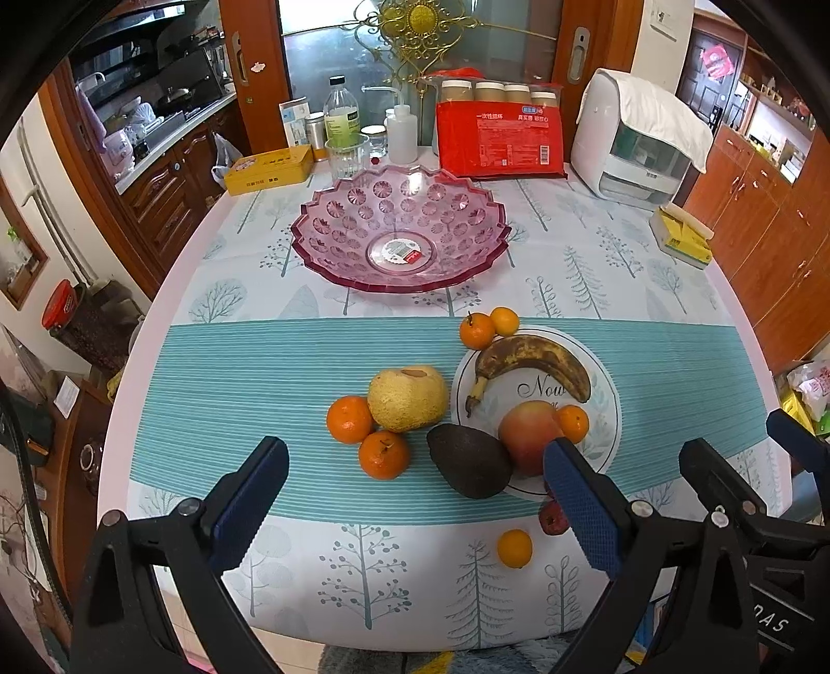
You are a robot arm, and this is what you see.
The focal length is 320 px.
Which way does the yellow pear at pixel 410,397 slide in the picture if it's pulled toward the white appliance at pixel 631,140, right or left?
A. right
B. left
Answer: A
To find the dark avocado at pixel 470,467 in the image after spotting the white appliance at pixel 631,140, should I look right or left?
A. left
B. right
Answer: A
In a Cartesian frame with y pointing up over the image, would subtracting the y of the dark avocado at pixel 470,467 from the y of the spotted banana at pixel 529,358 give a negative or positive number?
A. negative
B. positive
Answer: B
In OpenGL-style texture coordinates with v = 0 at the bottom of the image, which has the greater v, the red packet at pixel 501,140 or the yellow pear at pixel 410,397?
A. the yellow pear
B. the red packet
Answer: B
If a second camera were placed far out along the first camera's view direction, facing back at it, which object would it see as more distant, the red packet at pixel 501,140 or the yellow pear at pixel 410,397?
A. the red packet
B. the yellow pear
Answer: B
